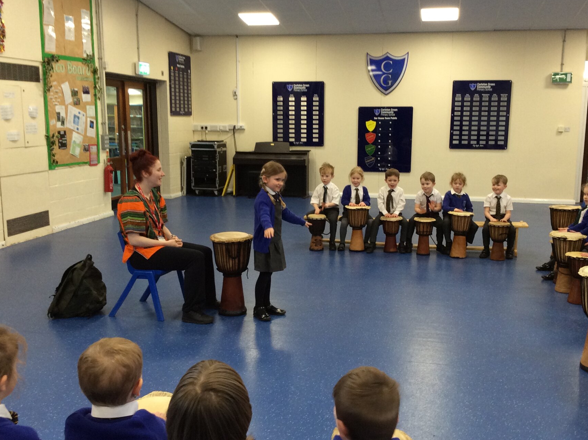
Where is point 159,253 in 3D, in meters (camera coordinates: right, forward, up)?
(-0.99, 4.07, -0.25)

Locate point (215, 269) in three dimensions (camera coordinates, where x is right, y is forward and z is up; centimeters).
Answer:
(-81, 564, -51)

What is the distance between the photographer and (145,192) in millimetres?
4124

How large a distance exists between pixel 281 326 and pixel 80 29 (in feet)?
19.0

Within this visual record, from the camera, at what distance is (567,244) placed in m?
4.71

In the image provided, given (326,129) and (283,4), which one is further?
(326,129)

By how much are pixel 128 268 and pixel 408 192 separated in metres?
7.80

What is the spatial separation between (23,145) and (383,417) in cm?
654

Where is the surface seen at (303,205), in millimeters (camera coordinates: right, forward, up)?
(169, 9863, 261)

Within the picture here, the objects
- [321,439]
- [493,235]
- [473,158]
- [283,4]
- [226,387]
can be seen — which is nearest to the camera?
[226,387]

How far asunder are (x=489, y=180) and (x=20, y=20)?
8311 mm

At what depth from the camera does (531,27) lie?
9795 millimetres

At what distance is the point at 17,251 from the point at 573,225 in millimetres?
5947

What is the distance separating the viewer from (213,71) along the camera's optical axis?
37.6 ft

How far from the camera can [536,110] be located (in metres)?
10.3

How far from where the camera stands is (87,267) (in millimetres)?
4283

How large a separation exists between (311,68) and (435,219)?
564cm

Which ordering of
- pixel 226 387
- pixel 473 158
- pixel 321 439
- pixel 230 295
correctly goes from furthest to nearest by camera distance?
pixel 473 158, pixel 230 295, pixel 321 439, pixel 226 387

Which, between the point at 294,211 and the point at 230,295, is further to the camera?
the point at 294,211

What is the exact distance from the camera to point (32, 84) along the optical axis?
679 centimetres

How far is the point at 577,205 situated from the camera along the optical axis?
10.2m

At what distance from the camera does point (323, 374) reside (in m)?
3.26
